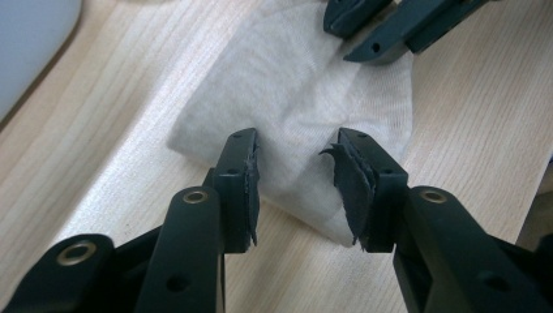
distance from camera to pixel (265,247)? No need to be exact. Approximately 12 centimetres.
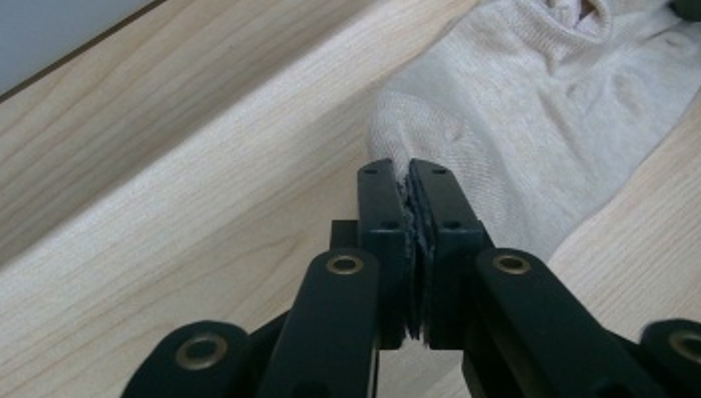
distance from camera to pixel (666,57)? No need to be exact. Approximately 17 centimetres.
